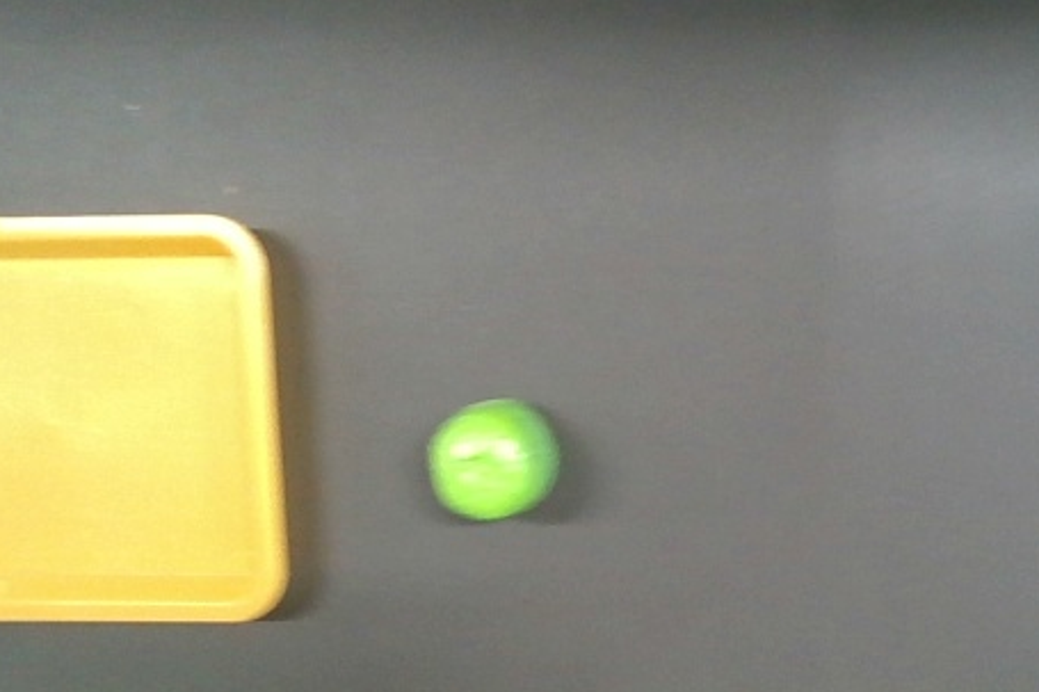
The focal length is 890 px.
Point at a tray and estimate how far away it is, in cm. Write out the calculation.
Location: (92, 460)
Edge pixels: (94, 220), (94, 617)
Apparent span = 617 - 220 = 397 px
Physical span ≈ 26.2 cm
Depth = focal length · physical span / apparent span = 890 · 26.2 / 397 = 58.7 cm
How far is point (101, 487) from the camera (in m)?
0.599
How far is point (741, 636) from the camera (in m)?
0.602
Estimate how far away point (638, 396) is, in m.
0.583
